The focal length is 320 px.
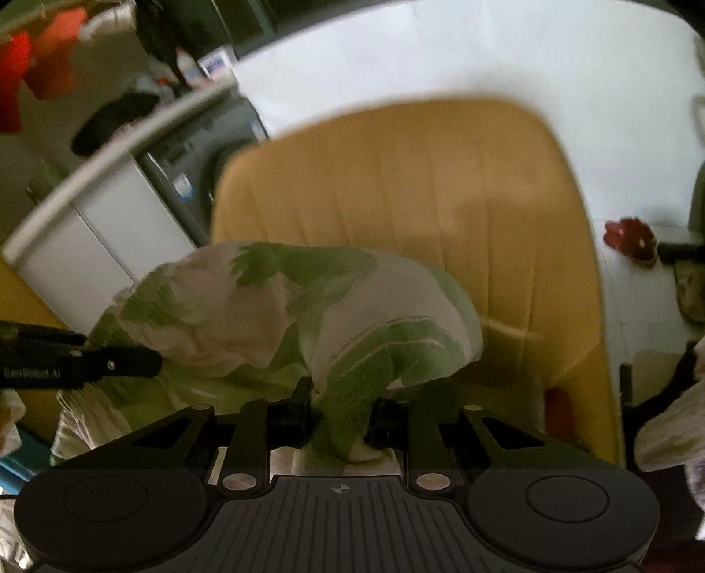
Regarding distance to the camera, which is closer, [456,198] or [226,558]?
[226,558]

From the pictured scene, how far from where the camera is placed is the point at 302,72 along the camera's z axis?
3.577ft

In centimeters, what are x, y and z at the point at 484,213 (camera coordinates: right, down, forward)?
(12.9, -8.2, 25.7)

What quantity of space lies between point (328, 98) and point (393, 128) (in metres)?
1.13

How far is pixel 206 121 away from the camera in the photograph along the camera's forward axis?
3.469 ft

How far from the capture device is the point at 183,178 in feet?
3.29

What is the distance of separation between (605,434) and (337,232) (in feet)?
1.06

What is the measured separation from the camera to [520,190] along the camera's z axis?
0.23 metres

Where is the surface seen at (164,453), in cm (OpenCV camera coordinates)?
(-3.9, 3.3, 6.2)

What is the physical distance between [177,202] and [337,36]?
0.86 m

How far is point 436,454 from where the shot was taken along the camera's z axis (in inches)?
2.62

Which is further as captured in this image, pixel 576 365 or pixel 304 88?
pixel 304 88

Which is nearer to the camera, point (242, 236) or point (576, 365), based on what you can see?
point (576, 365)

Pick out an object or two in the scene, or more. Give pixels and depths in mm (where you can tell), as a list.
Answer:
- green-patterned garment (273,309)
- washing machine (207,168): 1092 mm
- orange chair (419,199): 279 mm

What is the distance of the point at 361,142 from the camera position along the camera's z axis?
11.11 inches

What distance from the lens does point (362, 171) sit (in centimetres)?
29.1

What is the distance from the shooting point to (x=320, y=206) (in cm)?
32.3

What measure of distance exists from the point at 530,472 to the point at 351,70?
53.67 inches
